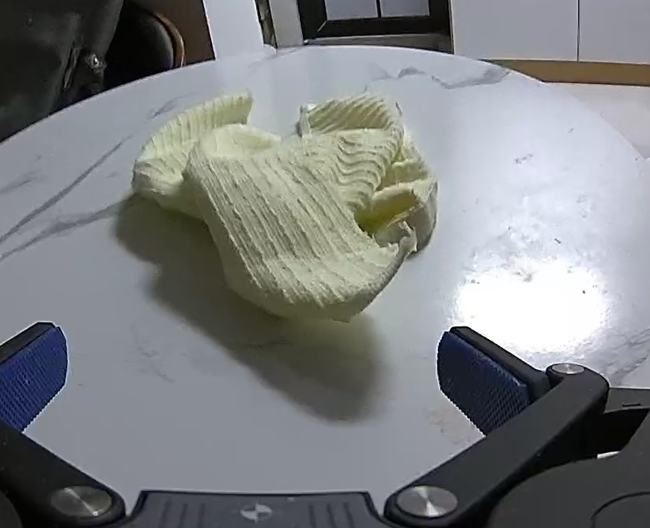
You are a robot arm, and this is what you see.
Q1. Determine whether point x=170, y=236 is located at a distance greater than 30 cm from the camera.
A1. yep

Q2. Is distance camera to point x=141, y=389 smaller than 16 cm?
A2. nope

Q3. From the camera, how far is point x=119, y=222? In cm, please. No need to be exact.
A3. Estimated at 37 cm.

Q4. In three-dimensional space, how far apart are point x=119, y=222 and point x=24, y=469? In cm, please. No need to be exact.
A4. Around 33 cm, point to point.

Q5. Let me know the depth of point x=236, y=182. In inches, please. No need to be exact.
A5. Roughly 12 in.

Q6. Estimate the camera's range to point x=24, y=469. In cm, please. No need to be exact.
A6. Its depth is about 6 cm.

